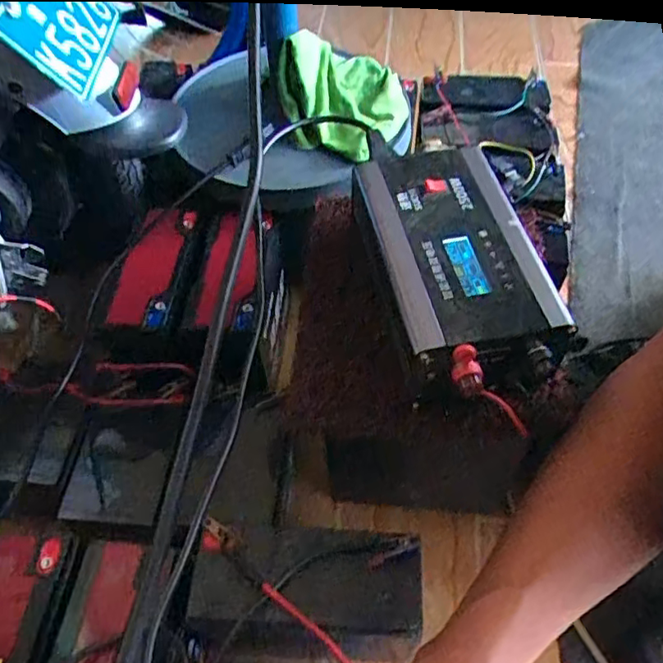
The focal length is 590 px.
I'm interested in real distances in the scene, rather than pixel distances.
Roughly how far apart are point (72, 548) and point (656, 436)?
1.411 ft

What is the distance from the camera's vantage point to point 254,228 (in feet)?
1.975

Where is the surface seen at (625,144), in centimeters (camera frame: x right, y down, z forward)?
(48.8, -31.1, 98.5)

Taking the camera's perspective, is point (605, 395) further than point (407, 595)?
No

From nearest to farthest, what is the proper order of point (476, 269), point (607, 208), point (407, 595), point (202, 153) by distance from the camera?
point (476, 269) < point (407, 595) < point (202, 153) < point (607, 208)

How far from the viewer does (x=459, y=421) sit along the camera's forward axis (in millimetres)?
625

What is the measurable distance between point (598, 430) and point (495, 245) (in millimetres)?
136

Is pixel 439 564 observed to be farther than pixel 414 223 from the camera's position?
Yes

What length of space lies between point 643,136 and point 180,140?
785 mm

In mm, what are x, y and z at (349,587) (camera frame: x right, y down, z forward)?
(14, 191, 444)

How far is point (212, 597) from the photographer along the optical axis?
0.439m

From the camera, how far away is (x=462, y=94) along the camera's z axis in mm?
804

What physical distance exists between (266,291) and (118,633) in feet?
1.202

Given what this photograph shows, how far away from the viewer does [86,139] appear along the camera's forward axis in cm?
55.1

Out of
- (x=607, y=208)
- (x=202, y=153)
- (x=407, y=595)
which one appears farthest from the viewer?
(x=607, y=208)

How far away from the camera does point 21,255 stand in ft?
2.075

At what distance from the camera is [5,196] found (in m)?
0.605

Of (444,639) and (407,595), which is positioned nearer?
(444,639)

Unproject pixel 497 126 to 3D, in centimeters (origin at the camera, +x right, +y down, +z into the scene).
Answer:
(21.6, -26.7, 77.3)

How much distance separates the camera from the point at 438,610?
22.85 inches

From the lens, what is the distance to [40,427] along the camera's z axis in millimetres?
643

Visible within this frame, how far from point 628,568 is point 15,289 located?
64.9 cm
